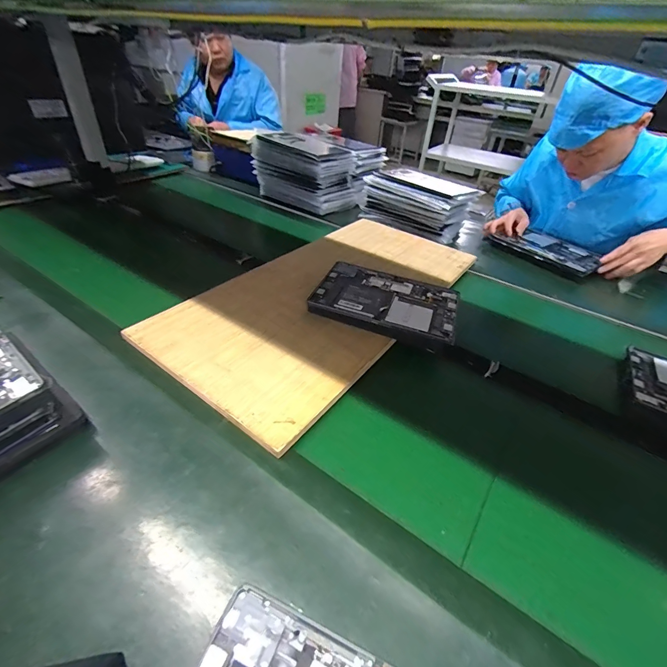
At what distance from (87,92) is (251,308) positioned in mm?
760

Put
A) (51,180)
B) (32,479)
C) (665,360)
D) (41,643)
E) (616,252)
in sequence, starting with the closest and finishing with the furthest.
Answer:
(41,643)
(32,479)
(665,360)
(616,252)
(51,180)

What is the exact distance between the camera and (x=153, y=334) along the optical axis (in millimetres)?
569

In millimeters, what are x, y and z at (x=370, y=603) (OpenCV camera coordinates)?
(33, 246, 319)

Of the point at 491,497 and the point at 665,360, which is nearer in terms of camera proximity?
the point at 491,497

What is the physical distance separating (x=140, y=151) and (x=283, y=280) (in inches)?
34.79

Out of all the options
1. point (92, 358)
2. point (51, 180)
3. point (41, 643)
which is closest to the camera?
point (41, 643)

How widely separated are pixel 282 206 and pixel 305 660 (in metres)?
1.13

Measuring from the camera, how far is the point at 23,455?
409mm

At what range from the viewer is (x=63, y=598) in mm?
317

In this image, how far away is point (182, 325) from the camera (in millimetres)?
590

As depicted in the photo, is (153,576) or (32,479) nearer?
(153,576)

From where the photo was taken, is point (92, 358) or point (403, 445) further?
point (92, 358)

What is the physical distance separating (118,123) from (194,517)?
3.779 feet

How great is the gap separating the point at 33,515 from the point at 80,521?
5.6 centimetres

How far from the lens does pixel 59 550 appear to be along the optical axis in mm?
346

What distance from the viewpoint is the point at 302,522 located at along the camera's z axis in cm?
36.3

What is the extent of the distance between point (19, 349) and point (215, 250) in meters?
0.61

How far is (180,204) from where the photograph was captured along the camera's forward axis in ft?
4.41

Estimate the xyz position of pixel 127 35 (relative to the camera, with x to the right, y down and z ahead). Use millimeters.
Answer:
(-501, -724, 861)

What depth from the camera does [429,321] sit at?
1.969 feet

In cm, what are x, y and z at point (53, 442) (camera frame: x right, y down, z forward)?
(-34.2, 13.3, 42.8)

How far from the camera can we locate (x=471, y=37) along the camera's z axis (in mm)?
600
